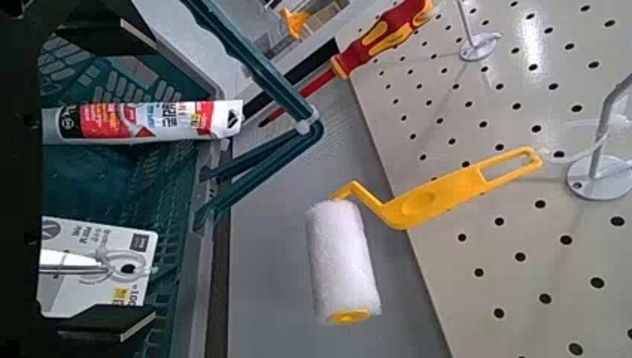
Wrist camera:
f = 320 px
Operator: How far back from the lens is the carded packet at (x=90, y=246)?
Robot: 234 millimetres.
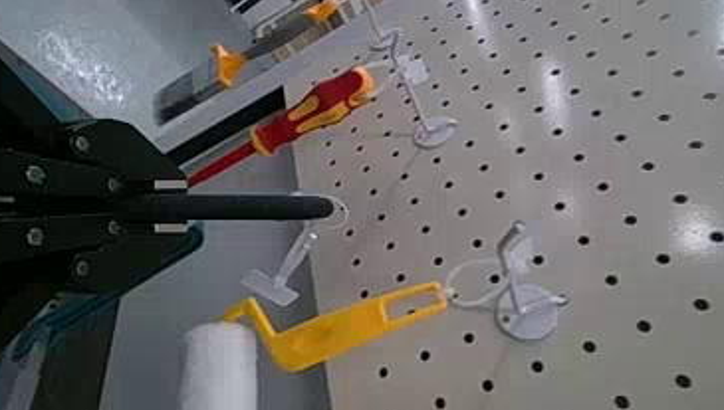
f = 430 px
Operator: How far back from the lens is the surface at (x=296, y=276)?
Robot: 383 millimetres.
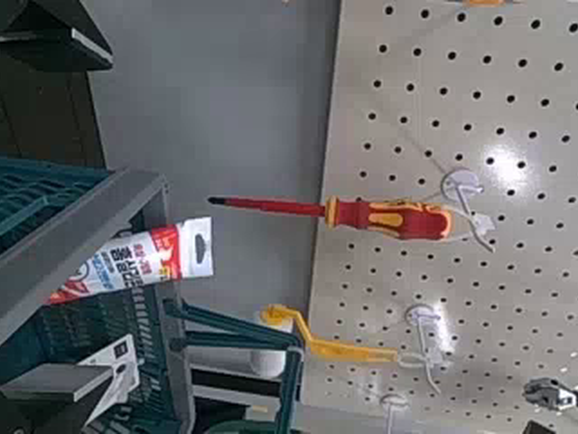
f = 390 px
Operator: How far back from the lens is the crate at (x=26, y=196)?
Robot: 253 millimetres.
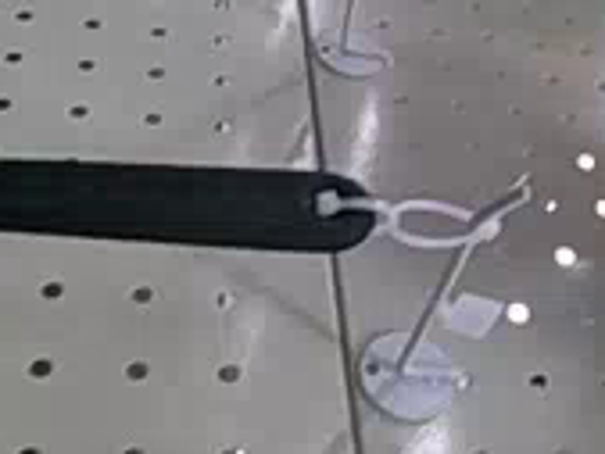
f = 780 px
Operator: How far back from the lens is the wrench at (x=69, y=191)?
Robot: 170 millimetres.
